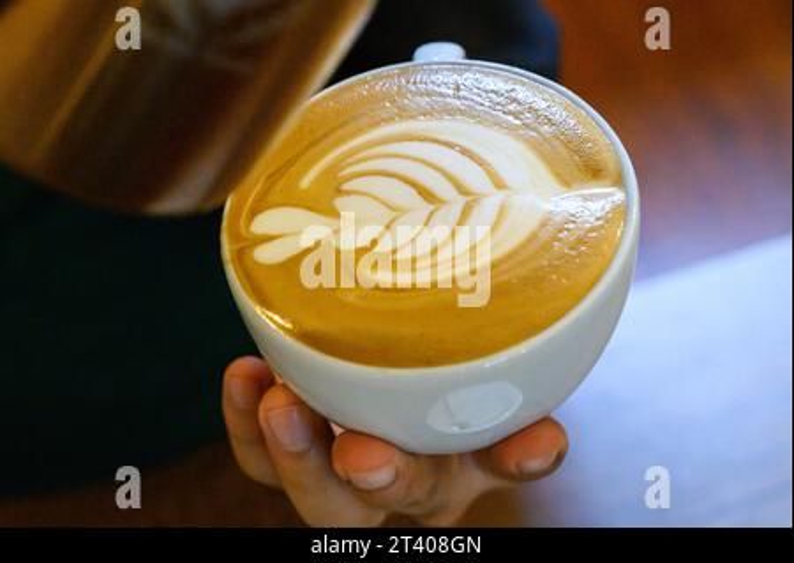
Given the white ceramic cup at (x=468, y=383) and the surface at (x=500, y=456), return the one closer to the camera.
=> the white ceramic cup at (x=468, y=383)
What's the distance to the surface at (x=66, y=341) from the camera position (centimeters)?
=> 53.1 cm
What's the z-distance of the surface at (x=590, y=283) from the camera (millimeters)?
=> 374 mm
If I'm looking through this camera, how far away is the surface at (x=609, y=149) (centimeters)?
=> 40.7 cm
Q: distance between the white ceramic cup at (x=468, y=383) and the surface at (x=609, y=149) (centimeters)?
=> 8.7 cm
